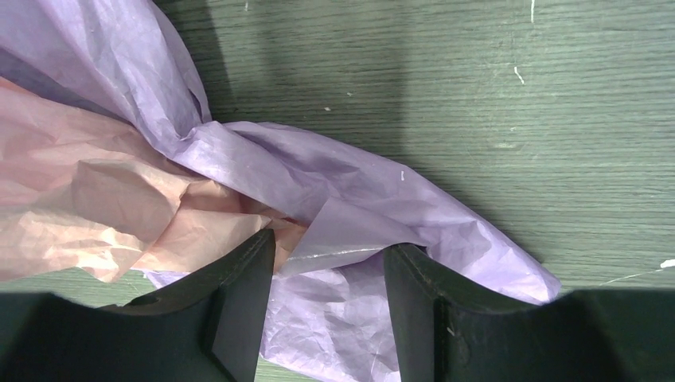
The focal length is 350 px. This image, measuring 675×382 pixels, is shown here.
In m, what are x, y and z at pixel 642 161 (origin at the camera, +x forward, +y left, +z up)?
(0.141, -0.128, 0.014)

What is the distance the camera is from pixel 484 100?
139 mm

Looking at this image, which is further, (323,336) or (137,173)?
(323,336)

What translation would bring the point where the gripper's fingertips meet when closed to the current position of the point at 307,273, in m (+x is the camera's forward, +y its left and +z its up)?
(0.001, 0.008, -0.016)

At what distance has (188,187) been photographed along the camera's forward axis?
0.435 feet

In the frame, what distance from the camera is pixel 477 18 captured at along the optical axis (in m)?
0.125

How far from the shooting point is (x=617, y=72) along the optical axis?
0.127 m

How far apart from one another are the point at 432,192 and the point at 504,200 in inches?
1.62

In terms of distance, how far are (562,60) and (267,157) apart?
0.116 metres

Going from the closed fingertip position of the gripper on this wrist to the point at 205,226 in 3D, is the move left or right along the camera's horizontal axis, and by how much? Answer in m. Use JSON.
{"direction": "left", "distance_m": 0.046}

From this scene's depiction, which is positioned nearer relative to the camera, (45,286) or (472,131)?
(472,131)

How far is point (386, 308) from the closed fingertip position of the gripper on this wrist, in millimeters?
47

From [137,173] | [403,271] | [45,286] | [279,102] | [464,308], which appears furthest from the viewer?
[45,286]

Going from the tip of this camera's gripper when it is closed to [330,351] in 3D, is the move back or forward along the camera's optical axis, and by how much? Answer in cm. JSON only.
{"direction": "forward", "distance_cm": 2.2}

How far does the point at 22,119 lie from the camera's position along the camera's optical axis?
0.122 metres

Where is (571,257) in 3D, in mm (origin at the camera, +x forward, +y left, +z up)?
(171, -119, -31)

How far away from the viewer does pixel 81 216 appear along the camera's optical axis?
0.118 meters

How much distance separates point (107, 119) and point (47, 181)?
0.099 feet

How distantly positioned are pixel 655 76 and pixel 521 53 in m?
0.048

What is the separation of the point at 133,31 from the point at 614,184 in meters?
0.196

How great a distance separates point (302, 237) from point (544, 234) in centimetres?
12.0

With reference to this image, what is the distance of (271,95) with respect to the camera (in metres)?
0.152

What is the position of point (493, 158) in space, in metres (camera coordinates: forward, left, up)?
(0.151, -0.071, 0.016)

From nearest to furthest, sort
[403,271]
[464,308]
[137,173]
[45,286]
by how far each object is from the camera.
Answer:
[464,308] < [403,271] < [137,173] < [45,286]

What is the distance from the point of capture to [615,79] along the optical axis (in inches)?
5.03

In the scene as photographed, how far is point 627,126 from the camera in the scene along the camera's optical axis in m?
0.135

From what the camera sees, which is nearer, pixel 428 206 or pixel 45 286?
pixel 428 206
